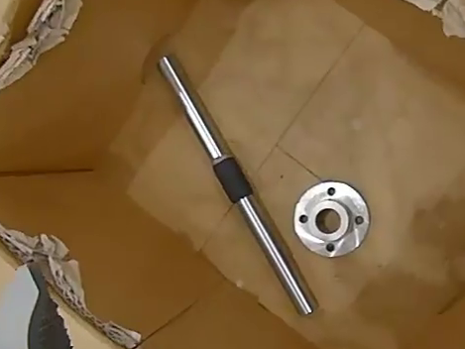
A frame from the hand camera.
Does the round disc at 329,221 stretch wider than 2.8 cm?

Yes.

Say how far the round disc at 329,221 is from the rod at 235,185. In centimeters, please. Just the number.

7.8

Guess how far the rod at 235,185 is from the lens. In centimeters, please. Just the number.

36.8

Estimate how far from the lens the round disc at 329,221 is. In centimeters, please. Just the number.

36.7

